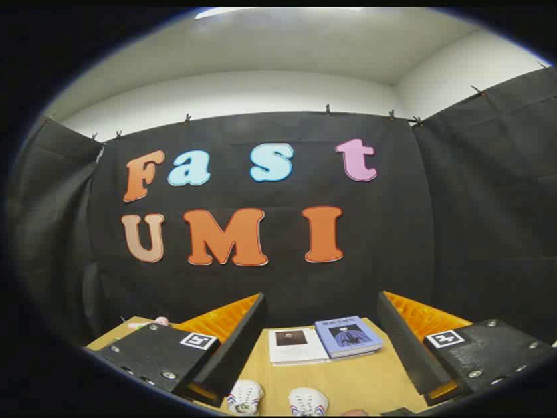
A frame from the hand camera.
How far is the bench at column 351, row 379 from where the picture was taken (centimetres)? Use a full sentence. The depth of the bench at column 351, row 379 is 40.2cm.
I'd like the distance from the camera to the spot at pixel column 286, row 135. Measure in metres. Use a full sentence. Looking through the camera, the spot at pixel column 286, row 135 is about 0.956m away.
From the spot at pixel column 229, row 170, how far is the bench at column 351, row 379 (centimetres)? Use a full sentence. The distance separating the spot at pixel column 229, row 170 and the bench at column 351, row 379 is roughly 98.8cm.
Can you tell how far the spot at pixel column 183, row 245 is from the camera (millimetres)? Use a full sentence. From where the picture was taken, the spot at pixel column 183, row 245 is about 904mm away.
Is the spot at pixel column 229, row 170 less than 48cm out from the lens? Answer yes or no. no
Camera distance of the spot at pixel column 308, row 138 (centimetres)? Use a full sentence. The distance between the lens and the spot at pixel column 308, row 138 is 95.0cm.
